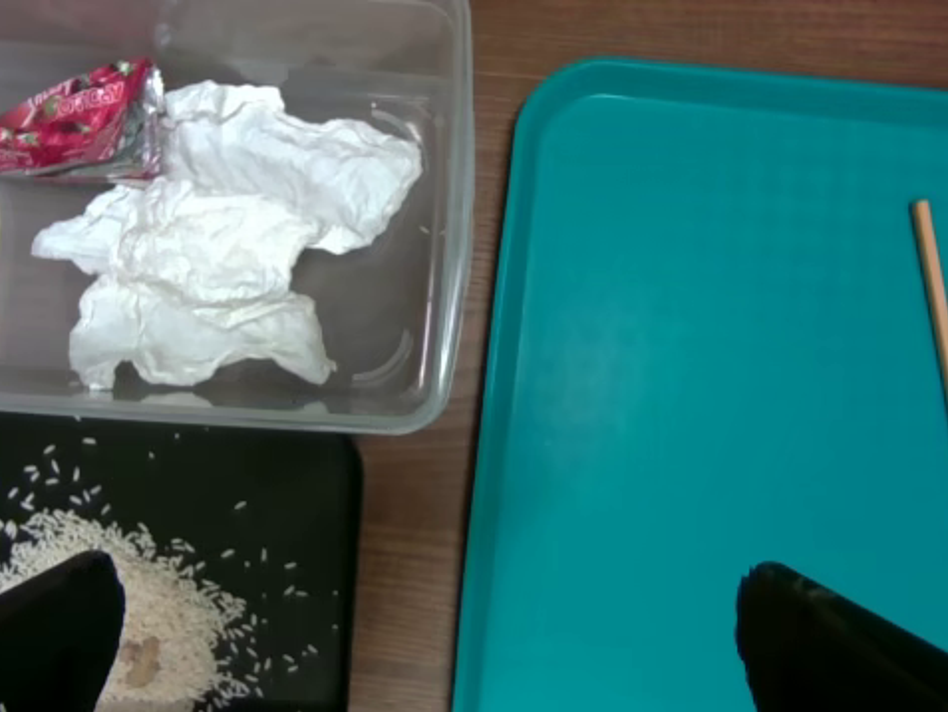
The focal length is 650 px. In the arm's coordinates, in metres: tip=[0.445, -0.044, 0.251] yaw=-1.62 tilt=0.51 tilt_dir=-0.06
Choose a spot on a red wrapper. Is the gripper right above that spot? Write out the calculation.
Red wrapper: at (76, 136)
Going straight down, the gripper lands at: (428, 447)
Gap right in the image ≈ -0.176 m
Gap up in the image ≈ 0.156 m
Image right, in the arm's axes = (cos(yaw), sin(yaw)) = (cos(-1.62), sin(-1.62)) = (-0.049, -0.999)
Image up, in the arm's axes = (-sin(yaw), cos(yaw)) = (0.999, -0.049)
Move = gap right × image right + gap up × image up = -0.176 × (-0.049, -0.999) + 0.156 × (0.999, -0.049) = (0.164, 0.168) m
Goal = tip + move = (0.445, -0.044) + (0.164, 0.168) = (0.609, 0.124) m
Length of the move = √(0.164² + 0.168²) = 0.235 m
Lined up (within 0.02 m)? 0.235 ≥ 0.02, so no
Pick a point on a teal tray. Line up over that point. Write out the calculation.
Teal tray: at (716, 438)
Going straight down, the gripper lands at: (428, 447)
Gap right in the image ≈ 0.156 m
Gap up in the image ≈ 0.007 m
Image right, in the arm's axes = (cos(yaw), sin(yaw)) = (cos(-1.62), sin(-1.62)) = (-0.049, -0.999)
Image up, in the arm's axes = (-sin(yaw), cos(yaw)) = (0.999, -0.049)
Move = gap right × image right + gap up × image up = 0.156 × (-0.049, -0.999) + 0.007 × (0.999, -0.049) = (-0.001, -0.156) m
Goal = tip + move = (0.445, -0.044) + (-0.001, -0.156) = (0.444, -0.200) m
Length of the move = √((-0.001)² + (-0.156)²) = 0.156 m
Lined up already (within 0.02 m)? 0.156 ≥ 0.02, so no
